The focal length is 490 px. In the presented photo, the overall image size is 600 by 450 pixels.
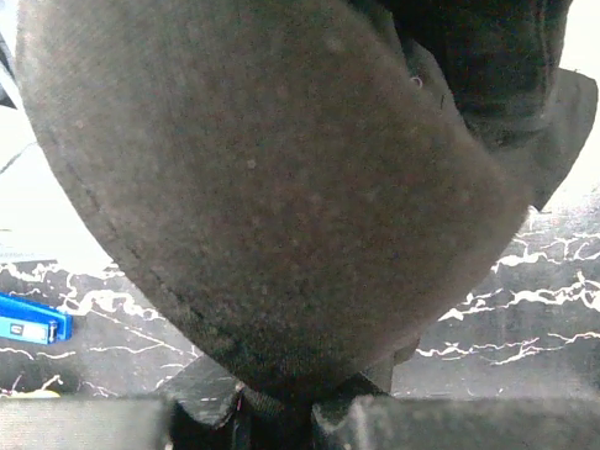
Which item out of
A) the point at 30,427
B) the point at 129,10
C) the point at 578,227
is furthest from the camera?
the point at 578,227

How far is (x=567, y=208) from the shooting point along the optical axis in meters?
0.410

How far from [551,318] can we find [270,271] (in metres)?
0.416

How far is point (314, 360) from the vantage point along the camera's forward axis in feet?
0.266

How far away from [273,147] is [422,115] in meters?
0.024

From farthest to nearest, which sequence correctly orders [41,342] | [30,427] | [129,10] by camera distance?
1. [41,342]
2. [129,10]
3. [30,427]

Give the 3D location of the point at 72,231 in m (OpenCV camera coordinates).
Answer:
(-0.233, 0.006, 0.488)

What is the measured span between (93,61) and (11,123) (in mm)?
429

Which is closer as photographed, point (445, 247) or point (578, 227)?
point (445, 247)

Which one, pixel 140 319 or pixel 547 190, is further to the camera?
pixel 140 319

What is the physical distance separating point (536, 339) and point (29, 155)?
0.493 metres

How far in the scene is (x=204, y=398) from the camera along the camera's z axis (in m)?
0.075

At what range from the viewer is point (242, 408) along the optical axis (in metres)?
0.071

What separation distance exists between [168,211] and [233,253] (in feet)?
0.038

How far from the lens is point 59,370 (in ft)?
1.777

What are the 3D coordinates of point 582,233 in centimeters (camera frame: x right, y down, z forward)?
(23.5, 0.7, 40.9)

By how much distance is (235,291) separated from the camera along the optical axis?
0.075 metres

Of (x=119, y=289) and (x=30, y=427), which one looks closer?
(x=30, y=427)

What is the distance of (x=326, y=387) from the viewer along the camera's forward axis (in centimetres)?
8.1

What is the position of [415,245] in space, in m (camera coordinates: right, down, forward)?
(0.019, 0.003, 0.079)

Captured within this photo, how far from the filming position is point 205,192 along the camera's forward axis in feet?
0.228

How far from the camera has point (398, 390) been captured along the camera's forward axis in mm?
453

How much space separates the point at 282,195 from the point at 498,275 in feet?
1.308
